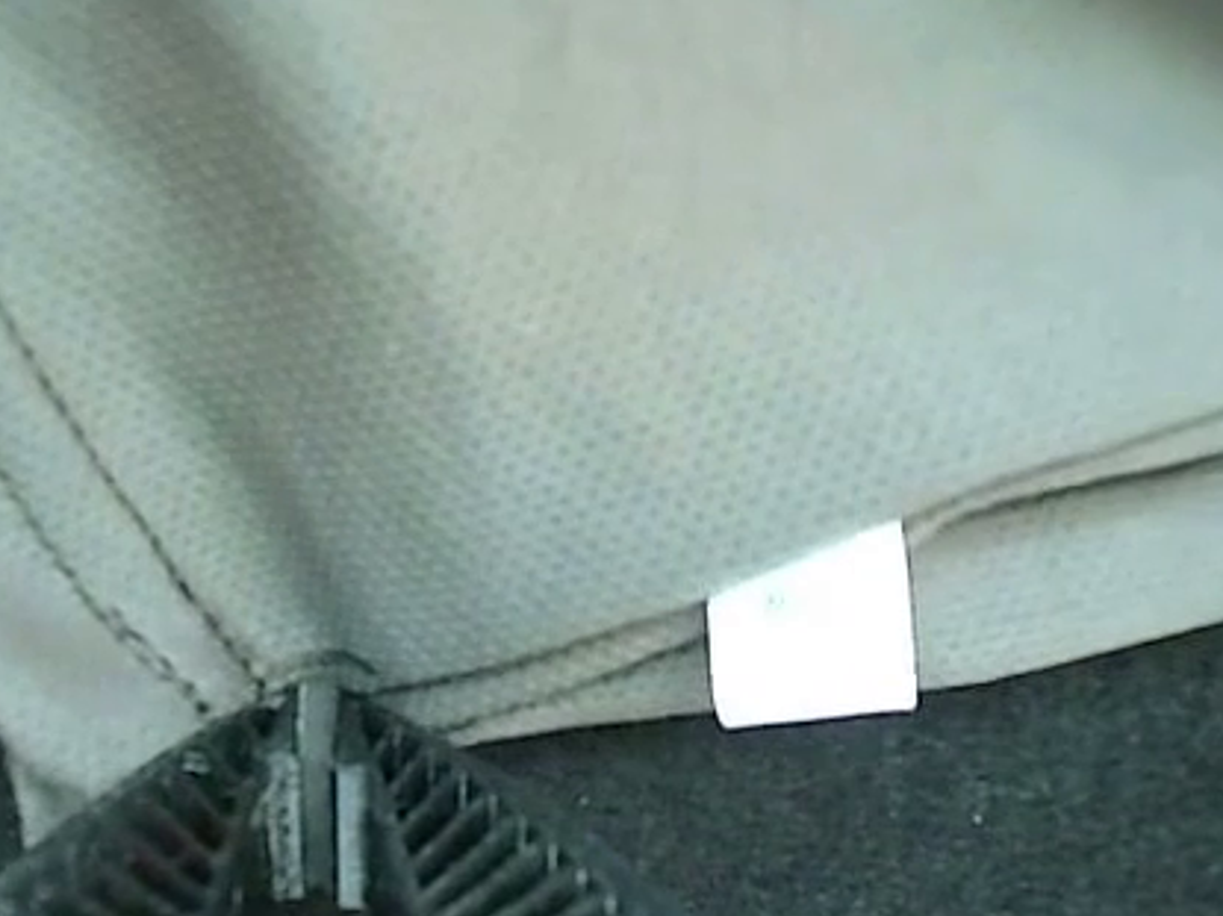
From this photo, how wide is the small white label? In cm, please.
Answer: around 2.5 centimeters
